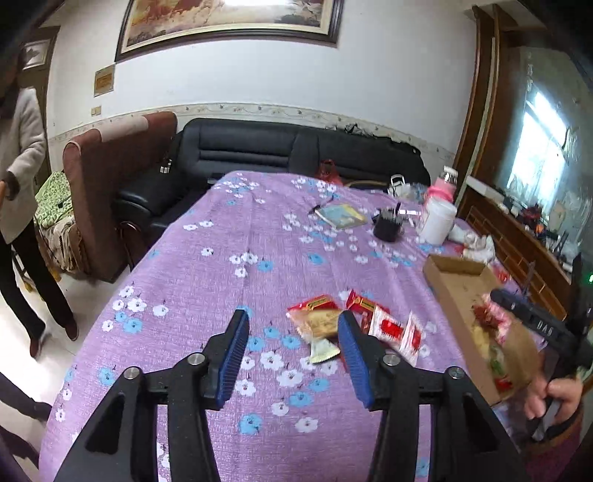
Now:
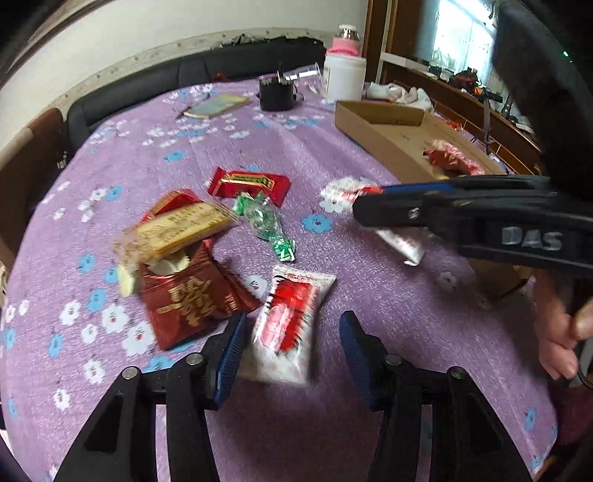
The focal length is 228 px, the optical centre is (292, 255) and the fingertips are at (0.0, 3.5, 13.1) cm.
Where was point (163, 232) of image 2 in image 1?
[326, 323]
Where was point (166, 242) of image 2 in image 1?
[328, 330]
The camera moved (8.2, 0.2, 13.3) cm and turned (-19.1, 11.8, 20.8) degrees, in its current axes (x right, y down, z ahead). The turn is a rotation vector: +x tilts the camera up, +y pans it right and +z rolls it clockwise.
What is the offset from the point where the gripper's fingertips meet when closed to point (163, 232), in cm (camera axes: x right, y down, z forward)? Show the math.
In image 1: (326, 323)
Lens distortion: too large to triangulate
Estimated depth ≈ 13.3 cm
Right of the camera ≈ -8.6 cm
Down from the camera ≈ -1.5 cm
Offset = (right, down, depth) − fingertips = (-8.6, -1.5, 13.3) − (0.0, 3.5, 13.1) = (-8.6, -5.0, 0.2) cm
Between the fingers? no
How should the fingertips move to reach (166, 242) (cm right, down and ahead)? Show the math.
In image 1: (328, 330)
Lens distortion: too large to triangulate
Estimated depth ≈ 12.9 cm
Right of the camera ≈ -8.1 cm
Down from the camera ≈ -0.8 cm
Offset = (right, down, depth) − fingertips = (-8.1, -0.8, 12.9) − (0.0, 3.5, 13.1) = (-8.1, -4.3, -0.2) cm
Between the fingers? no
